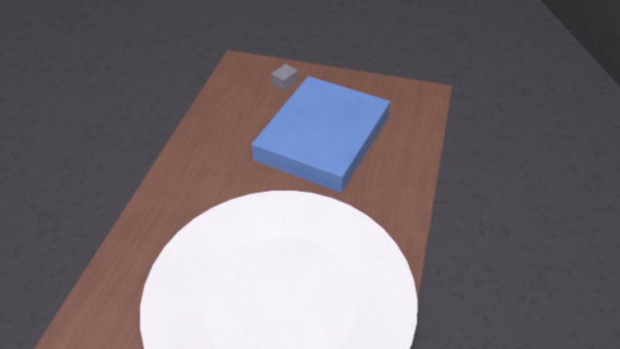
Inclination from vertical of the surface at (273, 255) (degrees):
90
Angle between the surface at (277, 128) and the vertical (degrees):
90
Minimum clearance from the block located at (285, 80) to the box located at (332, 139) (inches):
1.1
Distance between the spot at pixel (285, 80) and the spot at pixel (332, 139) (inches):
5.5
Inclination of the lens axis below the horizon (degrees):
47
